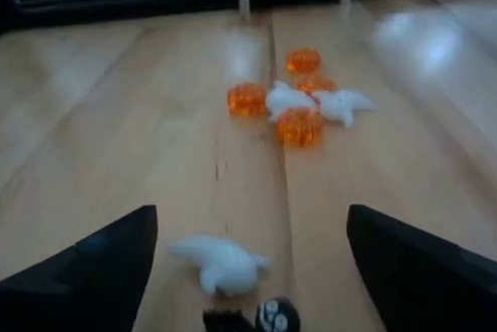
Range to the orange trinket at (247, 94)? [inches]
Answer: 7.7 inches
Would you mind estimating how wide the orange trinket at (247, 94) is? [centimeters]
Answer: 2.2 centimeters
